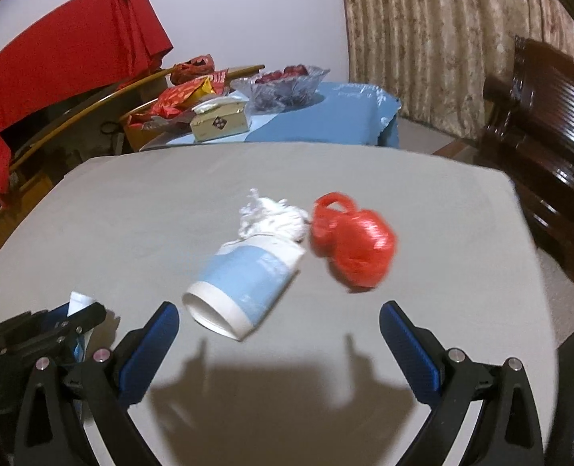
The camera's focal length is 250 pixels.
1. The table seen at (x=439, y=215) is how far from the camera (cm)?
~23.1 centimeters
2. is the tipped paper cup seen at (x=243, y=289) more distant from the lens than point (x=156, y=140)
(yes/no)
No
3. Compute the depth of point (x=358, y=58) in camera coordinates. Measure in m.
~1.803 meters
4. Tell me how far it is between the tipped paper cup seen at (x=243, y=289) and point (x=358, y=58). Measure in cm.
~245.3 centimeters
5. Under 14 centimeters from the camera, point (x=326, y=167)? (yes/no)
No
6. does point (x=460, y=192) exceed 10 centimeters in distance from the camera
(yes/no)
Yes
